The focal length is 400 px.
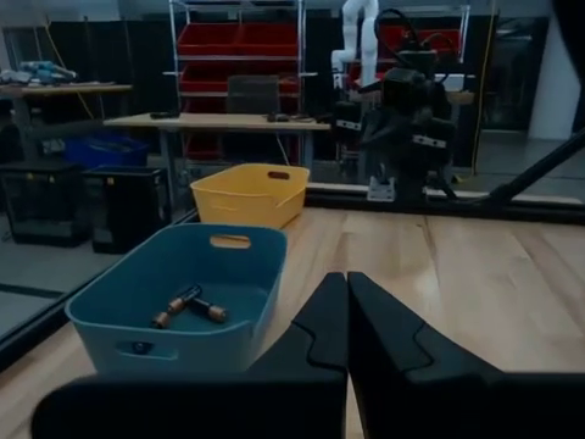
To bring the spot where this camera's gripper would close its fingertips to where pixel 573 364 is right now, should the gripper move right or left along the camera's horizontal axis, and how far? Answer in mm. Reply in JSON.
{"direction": "right", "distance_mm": 238}

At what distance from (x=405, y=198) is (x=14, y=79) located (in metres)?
3.77

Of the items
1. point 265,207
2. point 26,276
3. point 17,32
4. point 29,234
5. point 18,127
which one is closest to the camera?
point 265,207

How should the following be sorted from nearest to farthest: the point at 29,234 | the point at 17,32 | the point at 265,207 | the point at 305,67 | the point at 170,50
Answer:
the point at 265,207, the point at 29,234, the point at 305,67, the point at 170,50, the point at 17,32

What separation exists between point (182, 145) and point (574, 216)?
3.49 metres

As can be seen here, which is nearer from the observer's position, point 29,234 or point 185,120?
point 29,234

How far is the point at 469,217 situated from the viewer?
0.70 metres

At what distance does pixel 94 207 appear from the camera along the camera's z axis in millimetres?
2572

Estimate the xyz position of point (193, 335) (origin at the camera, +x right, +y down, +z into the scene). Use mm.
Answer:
(-64, 76, 258)

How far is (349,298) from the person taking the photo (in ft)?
0.29

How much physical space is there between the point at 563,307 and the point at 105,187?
251.1 centimetres

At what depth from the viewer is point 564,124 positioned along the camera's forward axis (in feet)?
14.80

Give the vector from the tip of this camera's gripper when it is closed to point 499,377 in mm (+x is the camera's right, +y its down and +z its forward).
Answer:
(5, -6, -74)

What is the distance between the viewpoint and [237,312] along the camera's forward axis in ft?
1.38

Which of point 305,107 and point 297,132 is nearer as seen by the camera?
point 297,132

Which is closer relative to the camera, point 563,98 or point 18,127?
point 18,127

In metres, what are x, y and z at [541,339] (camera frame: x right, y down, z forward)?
(0.245, 0.118, 0.375)

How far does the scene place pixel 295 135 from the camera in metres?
3.23

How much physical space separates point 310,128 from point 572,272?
2414 millimetres

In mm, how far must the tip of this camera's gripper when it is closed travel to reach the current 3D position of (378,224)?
582

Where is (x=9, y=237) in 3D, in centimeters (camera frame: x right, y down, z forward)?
(-198.7, 12.4, 282.2)

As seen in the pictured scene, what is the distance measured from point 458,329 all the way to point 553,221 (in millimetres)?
421

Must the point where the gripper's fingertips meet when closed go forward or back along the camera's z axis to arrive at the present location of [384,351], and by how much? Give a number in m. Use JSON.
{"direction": "back", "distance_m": 0.042}

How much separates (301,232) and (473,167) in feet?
12.17

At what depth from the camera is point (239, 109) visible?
11.573ft

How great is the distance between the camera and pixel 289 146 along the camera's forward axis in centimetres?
329.1

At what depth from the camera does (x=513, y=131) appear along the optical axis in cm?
465.4
